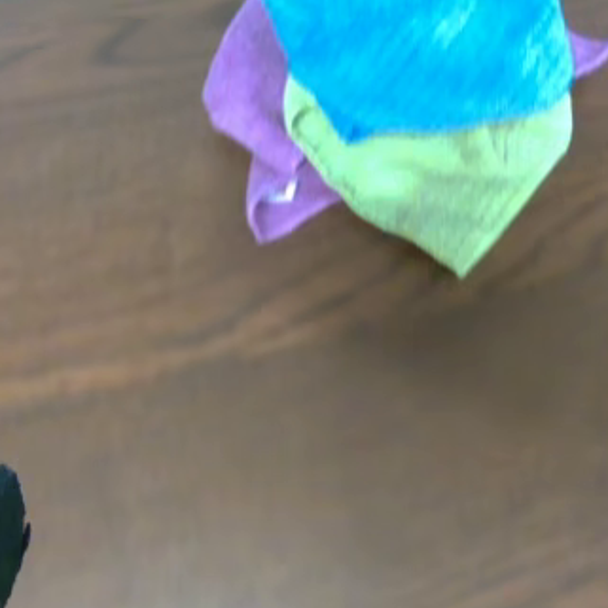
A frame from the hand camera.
Q: In the wrist camera image, what side-to-side and up-down translation aligns the tool tip with the fuzzy blue cloth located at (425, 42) (inches)? Format: JSON Use signs: + is right and up.
A: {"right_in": 2.1, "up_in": 2.3}
Q: In the approach direction, what's the distance between the fingertips and the fuzzy blue cloth (inches)? Format: JSON
A: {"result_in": 10.6}
